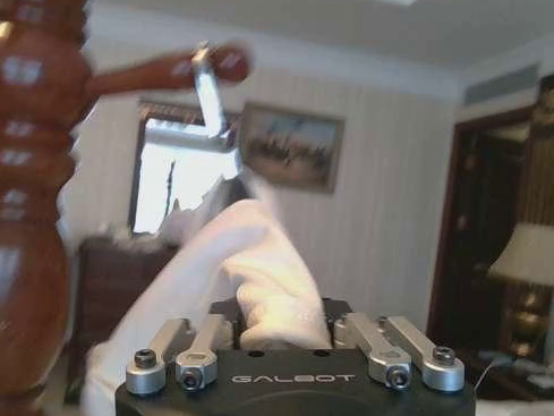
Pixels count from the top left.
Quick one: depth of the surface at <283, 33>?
The camera is 10.7 feet from the surface at <283, 33>.
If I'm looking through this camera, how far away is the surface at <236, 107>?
Roughly 11.1 feet from the viewpoint.
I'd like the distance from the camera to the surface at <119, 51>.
It's 10.5 feet away.
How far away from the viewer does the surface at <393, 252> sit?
That's 12.2 feet.
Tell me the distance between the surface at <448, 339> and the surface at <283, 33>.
Straight line: 8.9 feet.
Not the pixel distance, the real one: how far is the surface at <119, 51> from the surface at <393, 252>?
Around 8.7 feet, point to point.
